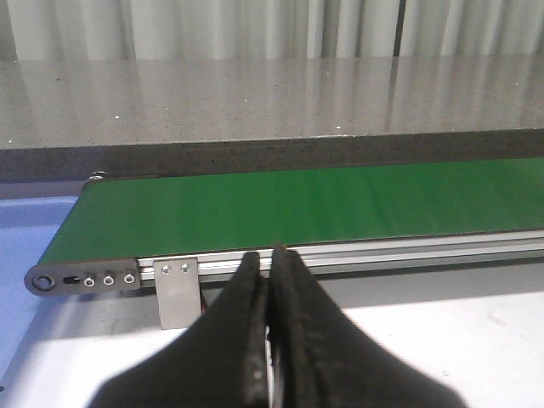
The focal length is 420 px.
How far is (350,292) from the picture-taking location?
395 mm

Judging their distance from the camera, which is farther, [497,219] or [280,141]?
[280,141]

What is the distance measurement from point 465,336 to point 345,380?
34.0 cm

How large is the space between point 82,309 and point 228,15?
86.7 cm

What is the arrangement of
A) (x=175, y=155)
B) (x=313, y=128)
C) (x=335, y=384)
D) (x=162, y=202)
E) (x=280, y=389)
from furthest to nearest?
1. (x=313, y=128)
2. (x=175, y=155)
3. (x=162, y=202)
4. (x=280, y=389)
5. (x=335, y=384)

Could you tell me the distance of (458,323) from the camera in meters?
0.361

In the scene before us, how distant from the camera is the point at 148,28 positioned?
3.385 feet

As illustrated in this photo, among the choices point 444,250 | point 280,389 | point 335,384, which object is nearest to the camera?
point 335,384

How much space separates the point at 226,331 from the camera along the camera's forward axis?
7.2cm

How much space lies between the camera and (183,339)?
2.74 inches

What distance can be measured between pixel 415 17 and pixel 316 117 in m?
0.705

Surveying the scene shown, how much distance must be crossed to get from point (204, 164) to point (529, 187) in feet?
1.171

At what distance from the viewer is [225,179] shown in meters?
0.452

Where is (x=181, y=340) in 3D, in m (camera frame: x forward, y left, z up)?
(0.069, 0.015, -0.026)

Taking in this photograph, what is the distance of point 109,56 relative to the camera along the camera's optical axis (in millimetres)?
1062

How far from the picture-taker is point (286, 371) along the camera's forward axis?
80 millimetres

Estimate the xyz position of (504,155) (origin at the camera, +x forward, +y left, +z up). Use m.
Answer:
(0.554, -0.305, 0.038)

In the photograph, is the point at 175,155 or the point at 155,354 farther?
the point at 175,155

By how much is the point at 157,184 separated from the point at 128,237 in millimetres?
103

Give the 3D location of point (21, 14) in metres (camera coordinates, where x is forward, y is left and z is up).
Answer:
(0.980, 0.587, 0.400)

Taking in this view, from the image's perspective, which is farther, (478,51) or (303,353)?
(478,51)

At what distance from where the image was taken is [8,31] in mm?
1013

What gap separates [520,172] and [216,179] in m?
0.336
